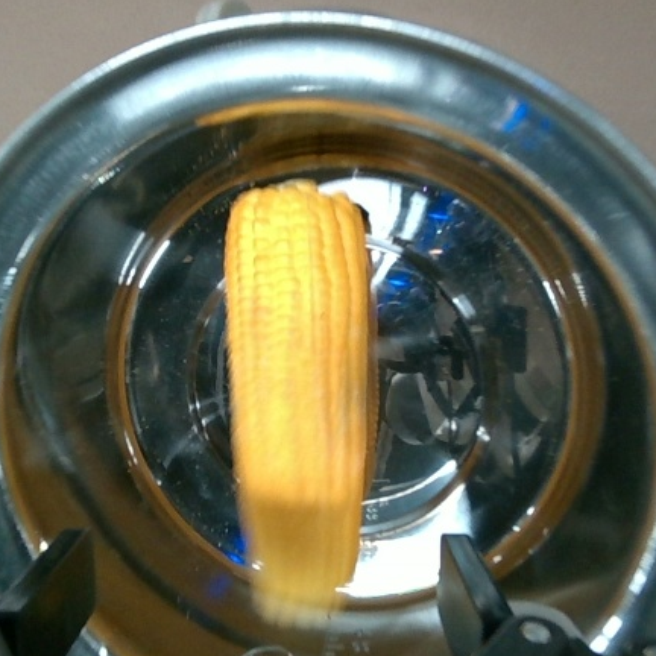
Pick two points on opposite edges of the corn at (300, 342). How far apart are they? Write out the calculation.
Real size ≈ 15.0 cm
Edge pixels: (293, 183), (313, 620)
Size in the image = √((313 − 293)² + (620 − 183)²) = 437 px
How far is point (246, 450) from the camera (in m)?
0.189
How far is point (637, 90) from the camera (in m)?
0.245
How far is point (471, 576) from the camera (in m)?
0.124
